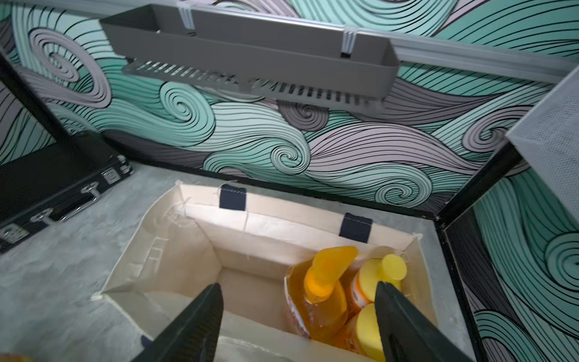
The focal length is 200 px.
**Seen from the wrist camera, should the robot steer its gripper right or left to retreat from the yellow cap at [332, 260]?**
left

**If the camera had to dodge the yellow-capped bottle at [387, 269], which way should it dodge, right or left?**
left

